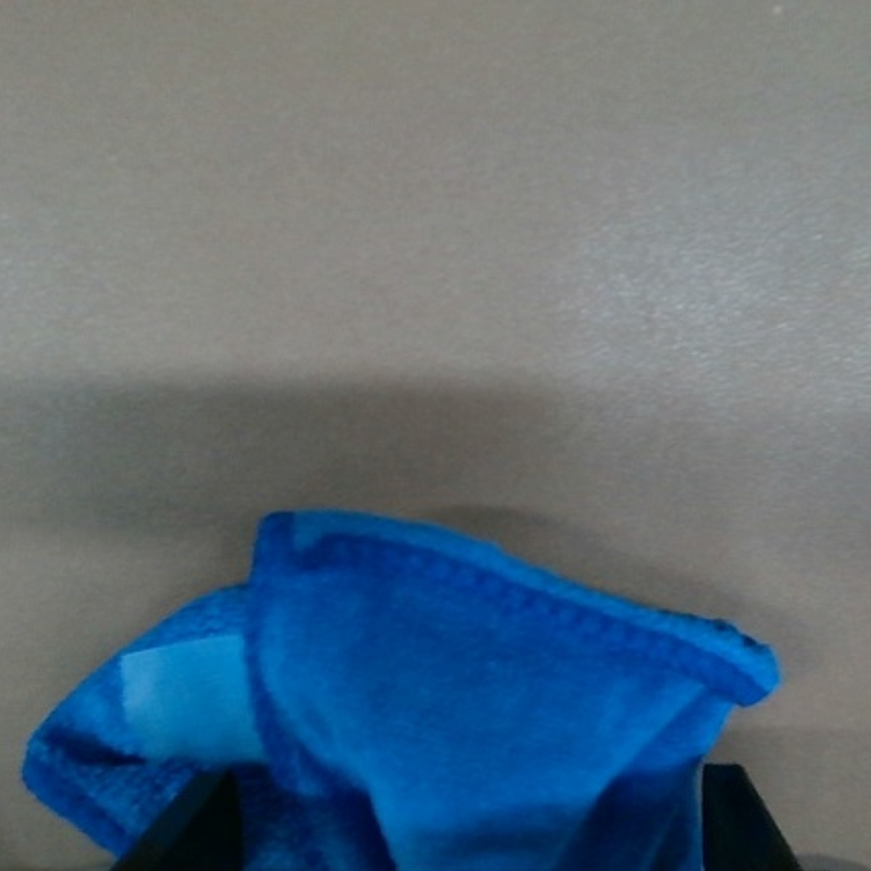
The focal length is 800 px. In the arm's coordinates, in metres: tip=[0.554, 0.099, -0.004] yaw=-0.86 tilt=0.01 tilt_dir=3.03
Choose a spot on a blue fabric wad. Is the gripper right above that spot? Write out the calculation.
Blue fabric wad: at (462, 736)
Going straight down, the gripper lands at: (471, 783)
Gap right in the picture ~ 0.000 m
Gap up in the picture ~ 0.022 m
Picture right, in the arm's axes = (cos(yaw), sin(yaw)) = (cos(-0.86), sin(-0.86)) = (0.652, -0.758)
Picture up, in the arm's axes = (-sin(yaw), cos(yaw)) = (0.758, 0.652)
Move = gap right * picture right + gap up * picture up = 0.000 * (0.652, -0.758) + 0.022 * (0.758, 0.652) = (0.017, 0.014) m
Target = tip + move = (0.554, 0.099) + (0.017, 0.014) = (0.571, 0.113) m
Distance to move = sqrt(0.017**2 + 0.014**2) = 0.022 m
Lined up (within 0.02 m)? 0.022 >= 0.02, so no
